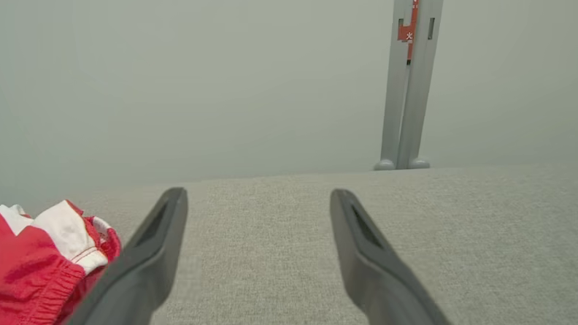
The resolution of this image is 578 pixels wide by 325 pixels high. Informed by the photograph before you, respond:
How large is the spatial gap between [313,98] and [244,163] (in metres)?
0.19

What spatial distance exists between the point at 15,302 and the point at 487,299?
30.5cm

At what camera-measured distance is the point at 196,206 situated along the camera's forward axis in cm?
36.1

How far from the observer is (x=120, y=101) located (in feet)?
2.15

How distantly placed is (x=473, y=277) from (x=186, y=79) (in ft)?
1.81

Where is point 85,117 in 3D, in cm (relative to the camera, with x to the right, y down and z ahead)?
(-40.0, -9.0, 66.4)

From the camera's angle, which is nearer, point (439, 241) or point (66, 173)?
point (439, 241)

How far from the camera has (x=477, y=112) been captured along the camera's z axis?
0.71 m

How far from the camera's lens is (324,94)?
675 millimetres

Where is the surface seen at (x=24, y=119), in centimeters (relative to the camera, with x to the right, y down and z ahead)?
(-52.8, -8.8, 65.7)

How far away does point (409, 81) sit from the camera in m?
0.68

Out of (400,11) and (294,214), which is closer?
(294,214)

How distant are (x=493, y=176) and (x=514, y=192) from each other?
0.127ft

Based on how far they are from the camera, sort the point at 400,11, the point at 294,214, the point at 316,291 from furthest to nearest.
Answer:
the point at 400,11
the point at 294,214
the point at 316,291

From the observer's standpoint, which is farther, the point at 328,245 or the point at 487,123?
the point at 487,123

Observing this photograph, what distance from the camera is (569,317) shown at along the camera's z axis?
226mm

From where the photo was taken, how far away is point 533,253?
27.9 cm

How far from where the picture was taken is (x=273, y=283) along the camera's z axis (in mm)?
255

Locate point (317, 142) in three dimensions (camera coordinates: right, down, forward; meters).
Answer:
(0.053, -0.039, 0.714)

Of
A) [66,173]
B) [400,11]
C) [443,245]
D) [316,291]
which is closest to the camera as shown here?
[316,291]

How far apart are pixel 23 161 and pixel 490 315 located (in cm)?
83.7

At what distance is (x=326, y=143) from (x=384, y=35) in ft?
0.70

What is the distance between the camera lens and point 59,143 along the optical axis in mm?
683
